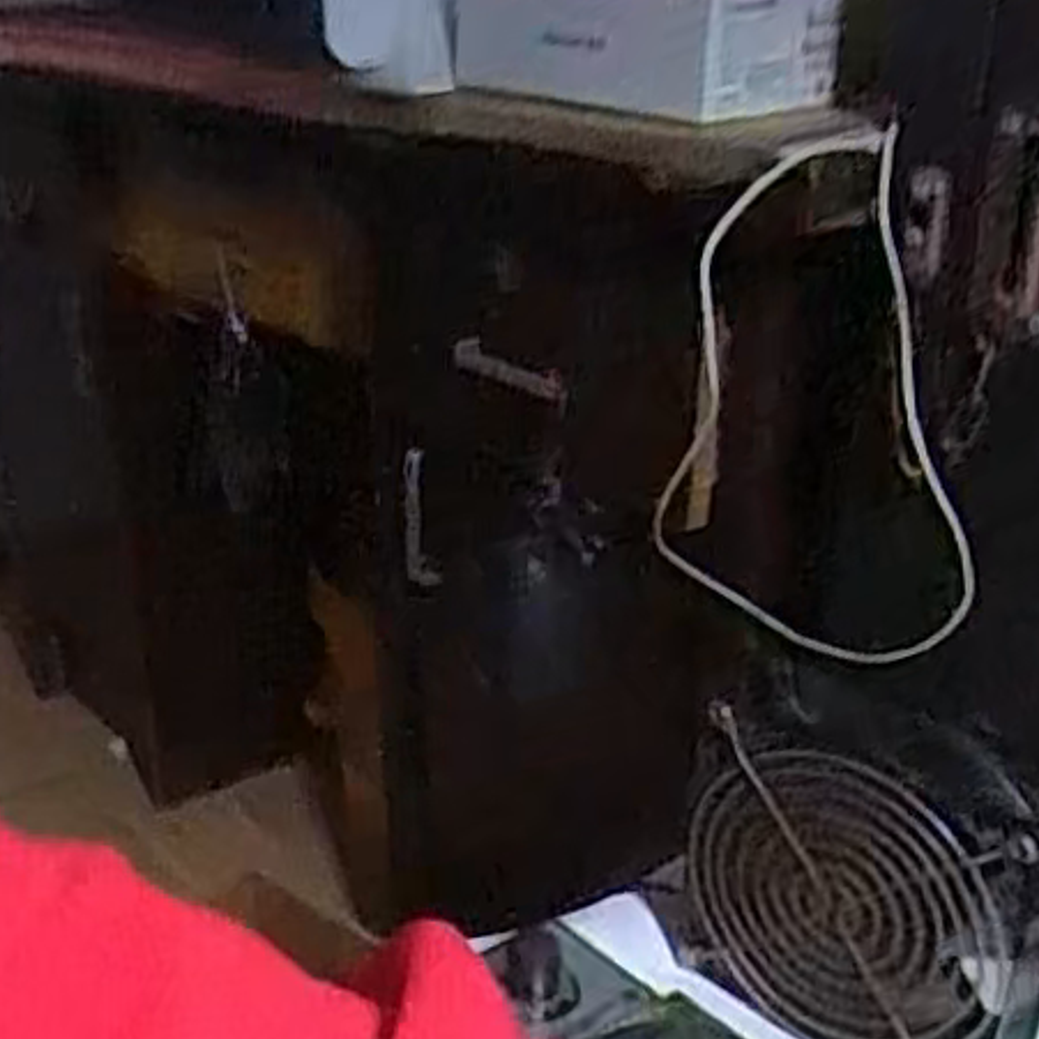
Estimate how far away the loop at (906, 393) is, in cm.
61.0
